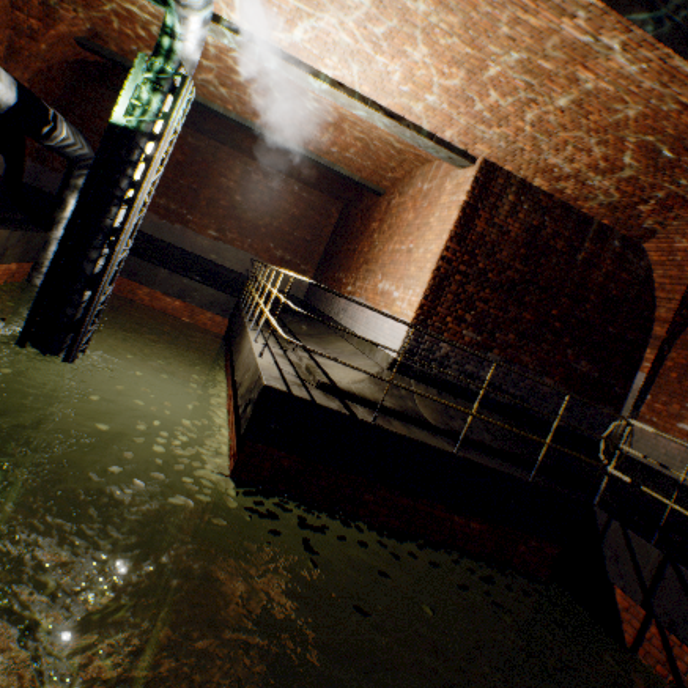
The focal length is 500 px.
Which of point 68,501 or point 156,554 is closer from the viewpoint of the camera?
point 156,554

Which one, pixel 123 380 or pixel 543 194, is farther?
pixel 123 380

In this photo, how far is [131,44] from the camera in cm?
1062

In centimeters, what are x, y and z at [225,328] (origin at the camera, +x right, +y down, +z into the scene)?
(-369, -55, 1561)

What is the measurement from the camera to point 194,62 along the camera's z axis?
718cm

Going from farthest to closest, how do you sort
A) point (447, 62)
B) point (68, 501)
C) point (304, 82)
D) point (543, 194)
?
1. point (68, 501)
2. point (543, 194)
3. point (304, 82)
4. point (447, 62)

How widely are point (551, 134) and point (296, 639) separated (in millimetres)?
7794

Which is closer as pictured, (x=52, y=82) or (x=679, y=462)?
(x=679, y=462)

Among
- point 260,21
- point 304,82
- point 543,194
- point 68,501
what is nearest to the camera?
point 260,21

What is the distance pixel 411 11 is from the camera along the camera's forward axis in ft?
19.0

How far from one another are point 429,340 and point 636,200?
4.10m

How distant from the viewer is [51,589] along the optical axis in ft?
27.9

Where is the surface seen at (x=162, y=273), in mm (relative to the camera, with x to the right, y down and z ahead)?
(-5407, -2162, 14793)

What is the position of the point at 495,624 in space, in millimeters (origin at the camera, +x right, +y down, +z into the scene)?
(2109, 3887, 7436)

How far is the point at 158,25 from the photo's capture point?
371 inches

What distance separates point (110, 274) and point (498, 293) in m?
6.40

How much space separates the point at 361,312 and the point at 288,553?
598 centimetres

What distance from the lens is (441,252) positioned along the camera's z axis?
859 cm

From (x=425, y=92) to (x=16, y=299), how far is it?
981 centimetres

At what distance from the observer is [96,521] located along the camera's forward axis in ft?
34.5

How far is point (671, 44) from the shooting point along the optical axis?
4049mm

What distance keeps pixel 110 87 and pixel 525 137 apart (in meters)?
13.7

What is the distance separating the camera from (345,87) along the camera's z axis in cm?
777
